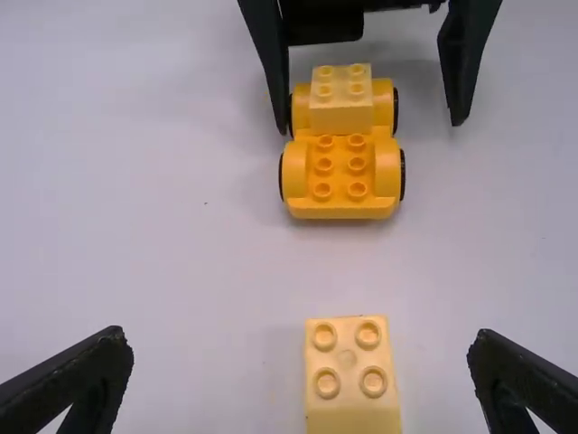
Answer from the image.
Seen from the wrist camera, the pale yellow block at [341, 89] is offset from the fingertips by 23 mm to the right.
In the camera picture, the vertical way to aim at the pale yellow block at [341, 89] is up.
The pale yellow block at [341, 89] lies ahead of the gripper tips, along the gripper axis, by 123 mm.
